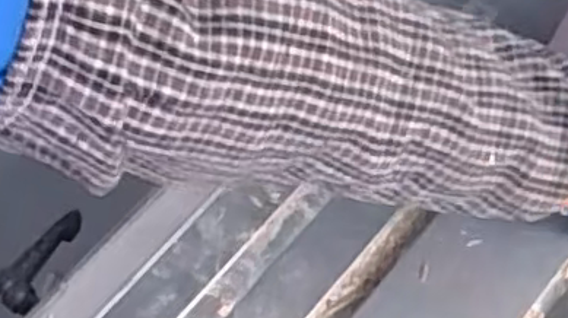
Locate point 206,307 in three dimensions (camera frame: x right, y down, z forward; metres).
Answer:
(-0.049, 0.095, 0.572)

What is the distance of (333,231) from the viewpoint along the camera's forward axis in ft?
1.961

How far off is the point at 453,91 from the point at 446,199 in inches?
2.67

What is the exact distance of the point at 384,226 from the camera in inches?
23.61

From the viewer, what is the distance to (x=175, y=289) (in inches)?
22.64

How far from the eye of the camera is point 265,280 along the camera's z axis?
0.581 metres

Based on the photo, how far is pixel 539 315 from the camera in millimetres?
586

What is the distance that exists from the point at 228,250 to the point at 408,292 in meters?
0.120

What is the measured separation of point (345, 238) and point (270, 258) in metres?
0.051

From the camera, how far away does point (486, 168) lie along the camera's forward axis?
0.427m

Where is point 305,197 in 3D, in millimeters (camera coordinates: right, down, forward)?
(15, 26, 606)

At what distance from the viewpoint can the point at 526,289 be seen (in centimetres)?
57.3

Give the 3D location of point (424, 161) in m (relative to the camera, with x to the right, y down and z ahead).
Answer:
(0.064, 0.001, 0.409)

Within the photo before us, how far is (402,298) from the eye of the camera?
573 millimetres

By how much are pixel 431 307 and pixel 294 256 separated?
3.73 inches

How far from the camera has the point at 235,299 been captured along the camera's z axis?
574mm

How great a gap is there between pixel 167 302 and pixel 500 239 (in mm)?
222
